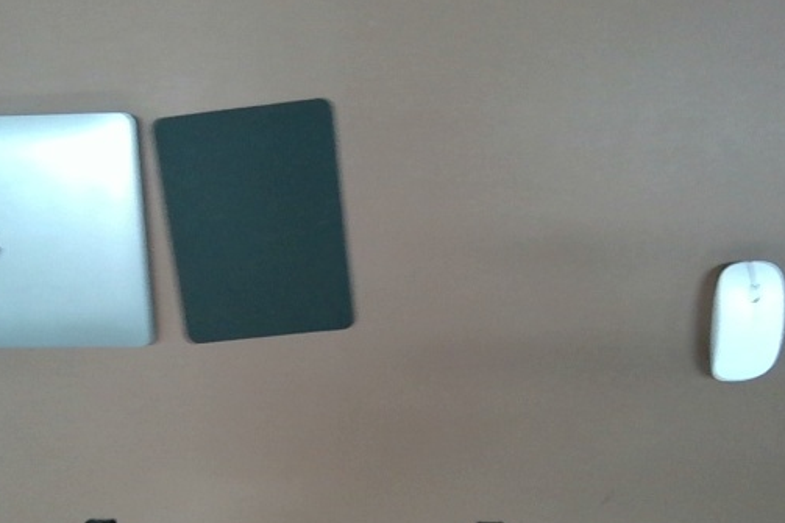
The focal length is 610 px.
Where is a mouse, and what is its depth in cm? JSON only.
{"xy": [745, 320], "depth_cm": 54.3}
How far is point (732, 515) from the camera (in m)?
0.613
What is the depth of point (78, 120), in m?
0.529
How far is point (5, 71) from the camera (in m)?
0.526
